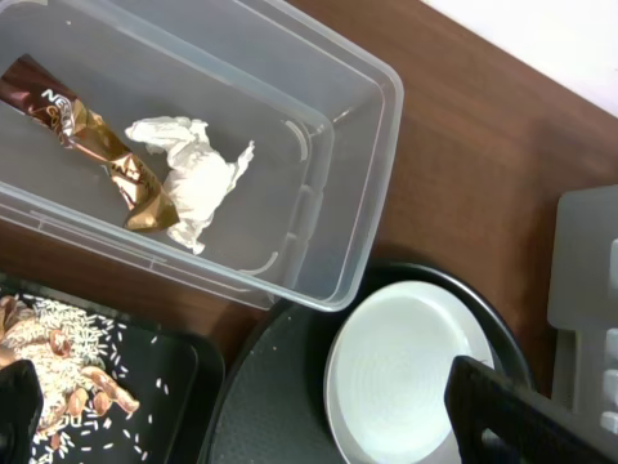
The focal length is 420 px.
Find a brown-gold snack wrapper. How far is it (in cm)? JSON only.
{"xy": [27, 88], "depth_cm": 27.5}
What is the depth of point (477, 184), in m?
0.467
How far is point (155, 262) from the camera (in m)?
0.328
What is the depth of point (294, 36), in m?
0.306
